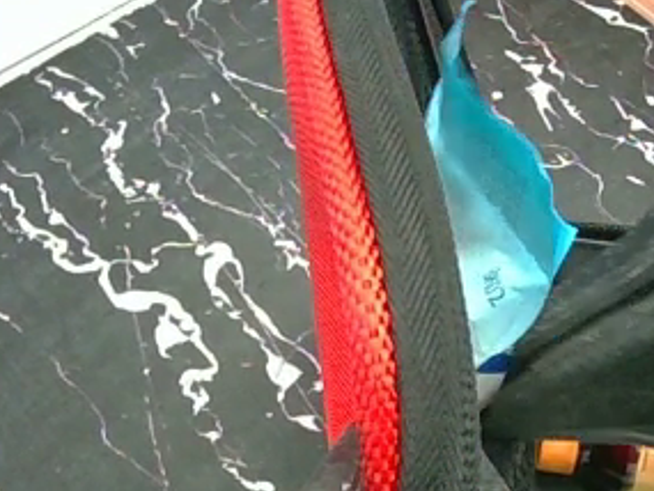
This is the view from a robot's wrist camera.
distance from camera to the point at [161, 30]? The camera sees the point at [161, 30] at a depth of 57.3 cm.
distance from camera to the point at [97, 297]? The camera sees the point at [97, 297] at a depth of 47.8 cm.
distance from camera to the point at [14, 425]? The camera sees the point at [14, 425] at a depth of 44.3 cm.
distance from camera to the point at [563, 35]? The camera sees the point at [563, 35] at a depth of 55.2 cm.
